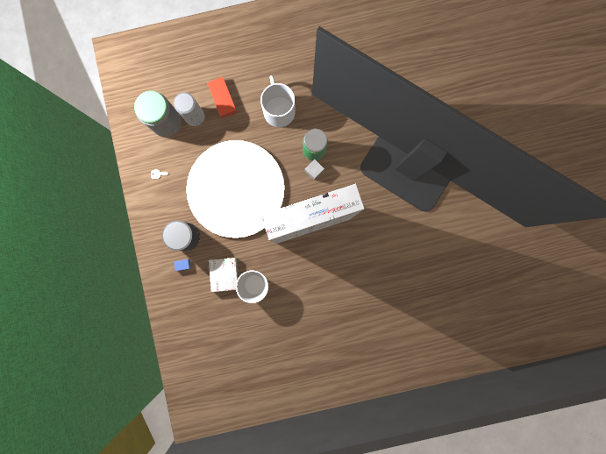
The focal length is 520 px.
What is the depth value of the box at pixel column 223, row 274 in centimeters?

133 cm

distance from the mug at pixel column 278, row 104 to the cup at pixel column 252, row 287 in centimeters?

49 cm

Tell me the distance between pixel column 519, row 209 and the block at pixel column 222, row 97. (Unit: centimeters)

78 cm

